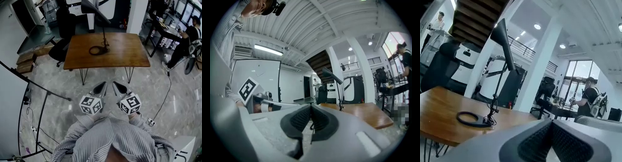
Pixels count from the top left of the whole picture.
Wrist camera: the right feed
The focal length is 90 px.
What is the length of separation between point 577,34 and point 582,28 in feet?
0.970

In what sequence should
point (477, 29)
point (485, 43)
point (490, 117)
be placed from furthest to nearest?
point (485, 43), point (477, 29), point (490, 117)

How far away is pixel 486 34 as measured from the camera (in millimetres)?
2587

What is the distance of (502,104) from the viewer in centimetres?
183.2

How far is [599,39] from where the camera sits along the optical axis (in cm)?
177.9

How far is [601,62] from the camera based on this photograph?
2.497 meters

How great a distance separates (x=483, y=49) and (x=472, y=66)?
30.30 inches

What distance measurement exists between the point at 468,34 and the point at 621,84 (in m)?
7.719

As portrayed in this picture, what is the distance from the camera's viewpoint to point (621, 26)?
0.805 metres

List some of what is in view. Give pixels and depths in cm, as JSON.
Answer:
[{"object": "lamp", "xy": [502, 42], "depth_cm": 53.9}]

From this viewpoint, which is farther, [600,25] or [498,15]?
[498,15]

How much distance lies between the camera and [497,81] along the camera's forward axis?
180.2cm

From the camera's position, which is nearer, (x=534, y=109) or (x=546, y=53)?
(x=546, y=53)

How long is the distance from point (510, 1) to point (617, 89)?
21.775 feet

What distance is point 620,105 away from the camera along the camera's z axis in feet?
10.216

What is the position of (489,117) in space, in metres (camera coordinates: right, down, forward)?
(-0.216, 0.243, 0.623)

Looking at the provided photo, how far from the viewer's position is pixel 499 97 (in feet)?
5.940

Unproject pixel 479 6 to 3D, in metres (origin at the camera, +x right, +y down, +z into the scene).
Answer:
(-1.189, -1.814, 2.002)
